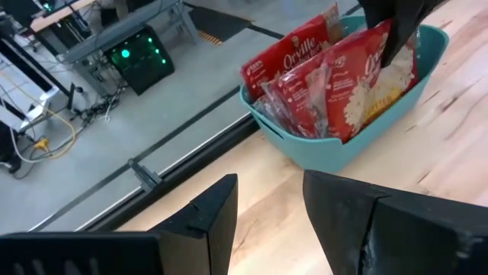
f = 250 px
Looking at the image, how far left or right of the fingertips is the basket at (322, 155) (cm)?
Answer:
6.2 right
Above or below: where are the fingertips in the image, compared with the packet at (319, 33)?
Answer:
below
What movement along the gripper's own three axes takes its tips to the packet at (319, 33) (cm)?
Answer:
7.9 right, then 7.6 up, then 23.4 forward
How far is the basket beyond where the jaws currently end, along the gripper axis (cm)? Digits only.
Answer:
12.0
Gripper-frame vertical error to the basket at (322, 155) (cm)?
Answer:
3.9 down
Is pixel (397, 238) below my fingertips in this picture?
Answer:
yes
